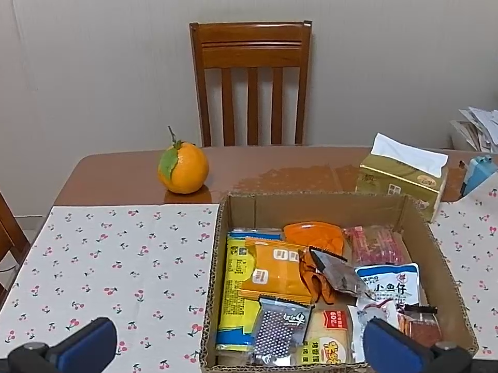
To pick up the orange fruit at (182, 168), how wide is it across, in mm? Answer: around 76 millimetres
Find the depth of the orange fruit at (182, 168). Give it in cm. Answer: around 57.1 centimetres
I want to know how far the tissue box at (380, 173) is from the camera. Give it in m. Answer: around 0.549 metres
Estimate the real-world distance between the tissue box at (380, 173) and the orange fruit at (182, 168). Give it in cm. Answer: around 29.9 centimetres
